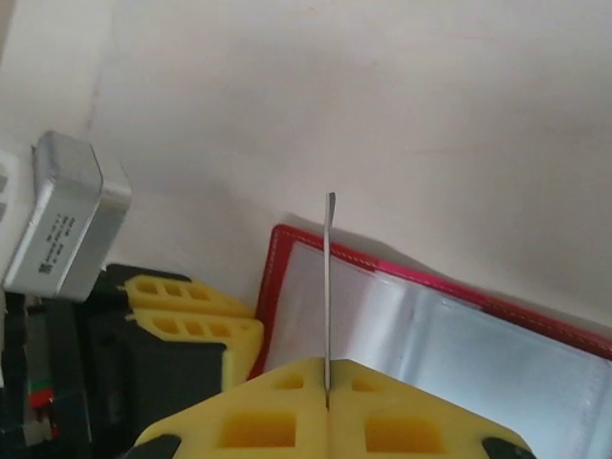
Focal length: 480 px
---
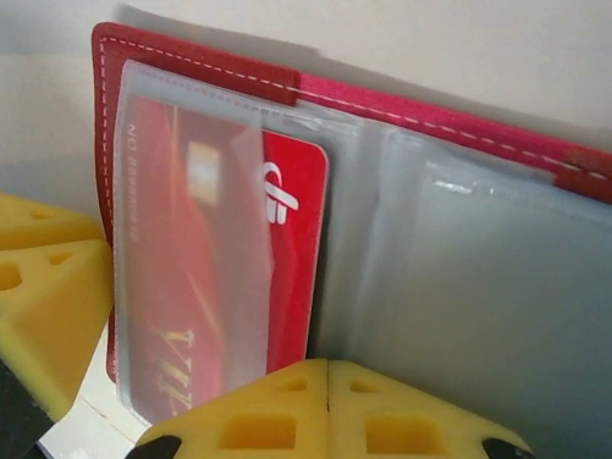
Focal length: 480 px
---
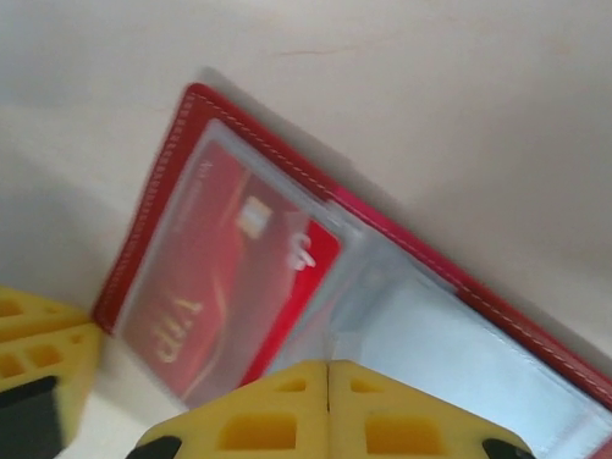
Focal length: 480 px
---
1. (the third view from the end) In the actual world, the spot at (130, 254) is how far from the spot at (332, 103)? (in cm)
16.9cm.
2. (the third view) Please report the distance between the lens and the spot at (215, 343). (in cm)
16.8cm.
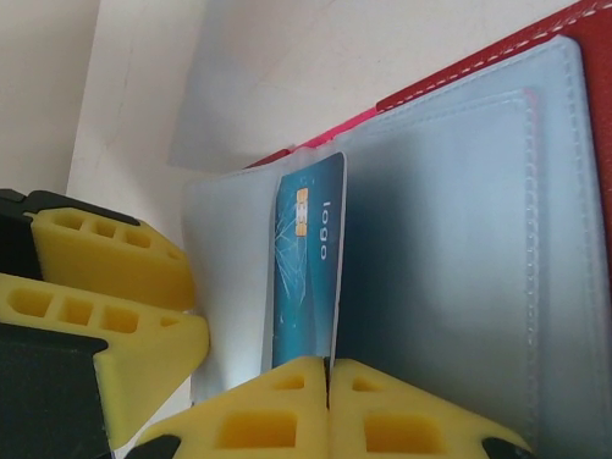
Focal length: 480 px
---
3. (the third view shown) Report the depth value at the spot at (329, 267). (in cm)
14.7cm.
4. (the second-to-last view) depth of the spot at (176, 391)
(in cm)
17.9cm.
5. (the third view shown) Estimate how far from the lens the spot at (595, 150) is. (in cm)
11.2cm.
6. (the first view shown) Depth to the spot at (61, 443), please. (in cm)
15.2cm.
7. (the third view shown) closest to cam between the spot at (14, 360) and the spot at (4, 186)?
The spot at (14, 360).
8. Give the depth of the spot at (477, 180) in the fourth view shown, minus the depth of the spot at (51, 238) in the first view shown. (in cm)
-5.2cm.
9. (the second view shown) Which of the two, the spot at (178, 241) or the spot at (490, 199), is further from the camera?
The spot at (178, 241).
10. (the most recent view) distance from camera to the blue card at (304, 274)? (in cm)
10.5cm.
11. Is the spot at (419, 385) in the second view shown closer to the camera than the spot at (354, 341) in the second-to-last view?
Yes.
